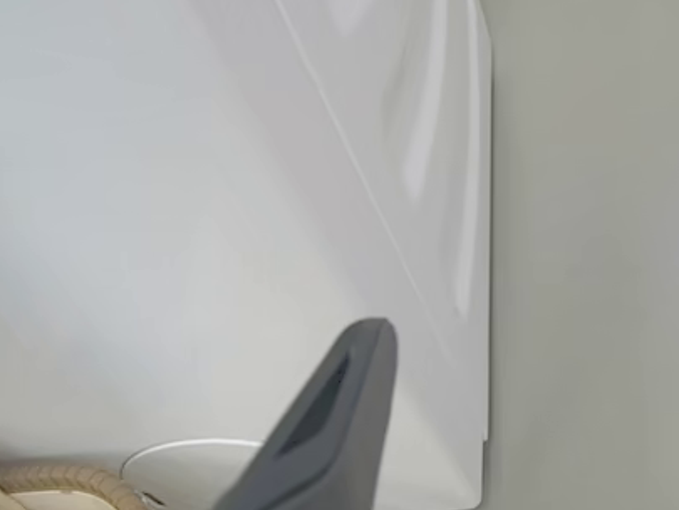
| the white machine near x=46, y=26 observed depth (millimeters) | 197 |
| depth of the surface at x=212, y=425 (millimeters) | 334 |
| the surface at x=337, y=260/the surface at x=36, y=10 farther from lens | surface at x=337, y=260 |
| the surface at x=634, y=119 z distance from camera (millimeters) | 511 |
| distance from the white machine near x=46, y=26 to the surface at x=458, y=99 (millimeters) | 284 |
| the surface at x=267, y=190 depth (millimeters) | 230 |
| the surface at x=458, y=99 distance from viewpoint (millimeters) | 448 |
